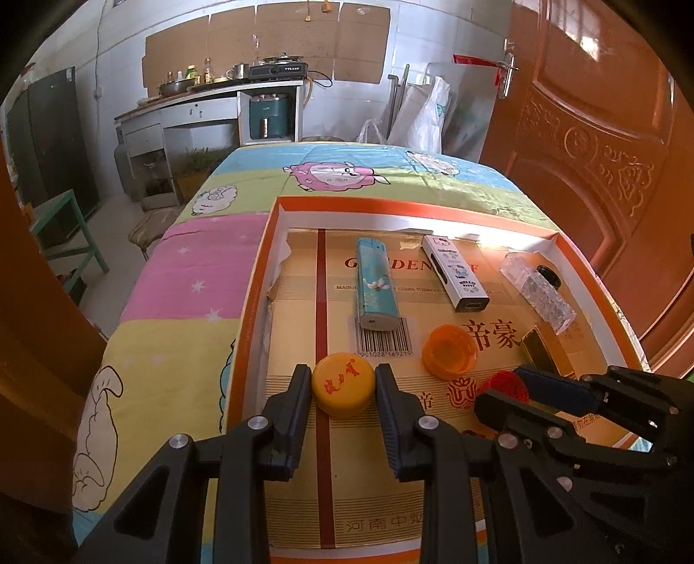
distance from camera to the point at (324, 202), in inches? 8.0
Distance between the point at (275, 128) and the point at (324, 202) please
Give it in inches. 57.8
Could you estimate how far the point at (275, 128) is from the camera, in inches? 49.8
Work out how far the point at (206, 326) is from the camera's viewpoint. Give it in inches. 5.9
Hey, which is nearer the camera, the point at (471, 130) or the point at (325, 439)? point at (325, 439)
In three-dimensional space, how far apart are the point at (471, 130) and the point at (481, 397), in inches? 59.6
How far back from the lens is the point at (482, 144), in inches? 42.1
